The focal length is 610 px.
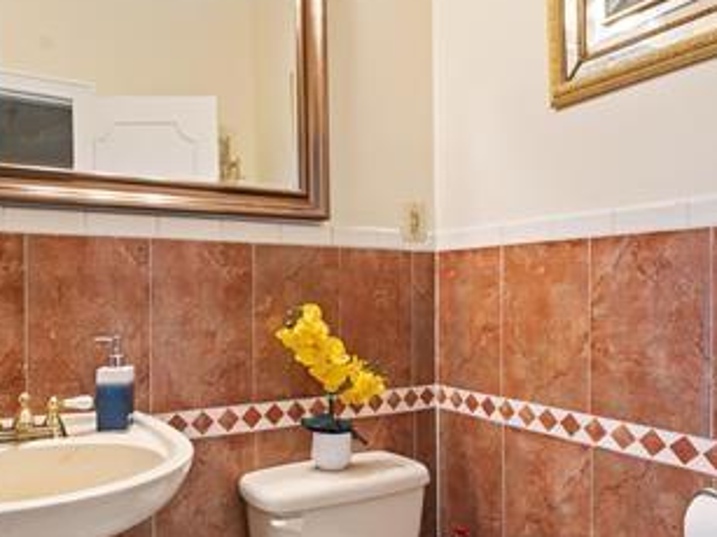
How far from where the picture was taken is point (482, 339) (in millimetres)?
1644

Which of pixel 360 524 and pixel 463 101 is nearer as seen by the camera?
pixel 360 524

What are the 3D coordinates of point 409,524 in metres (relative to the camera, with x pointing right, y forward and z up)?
(0.12, 1.47, -0.62)

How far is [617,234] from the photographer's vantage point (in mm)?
1340

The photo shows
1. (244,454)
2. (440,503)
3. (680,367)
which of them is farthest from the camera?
(440,503)

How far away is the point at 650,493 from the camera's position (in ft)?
4.10

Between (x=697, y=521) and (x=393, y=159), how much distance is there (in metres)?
1.11

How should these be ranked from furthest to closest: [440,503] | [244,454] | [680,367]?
1. [440,503]
2. [244,454]
3. [680,367]

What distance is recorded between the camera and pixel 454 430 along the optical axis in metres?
1.72

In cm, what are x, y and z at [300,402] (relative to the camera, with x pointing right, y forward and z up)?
(-15, 154, -34)

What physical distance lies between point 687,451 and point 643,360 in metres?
0.19

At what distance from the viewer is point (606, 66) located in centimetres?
138

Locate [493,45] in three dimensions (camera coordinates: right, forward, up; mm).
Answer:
(344, 1644, 574)

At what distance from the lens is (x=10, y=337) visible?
1.18m

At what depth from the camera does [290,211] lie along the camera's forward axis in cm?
153

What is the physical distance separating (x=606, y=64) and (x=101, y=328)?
123 centimetres

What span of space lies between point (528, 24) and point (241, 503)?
1351 millimetres

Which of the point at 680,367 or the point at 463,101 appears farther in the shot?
the point at 463,101

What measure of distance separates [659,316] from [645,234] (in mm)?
168

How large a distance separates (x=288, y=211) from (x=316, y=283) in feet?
0.66

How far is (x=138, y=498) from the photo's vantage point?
0.88 m

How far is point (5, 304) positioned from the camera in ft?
3.87

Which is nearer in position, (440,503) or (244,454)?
(244,454)
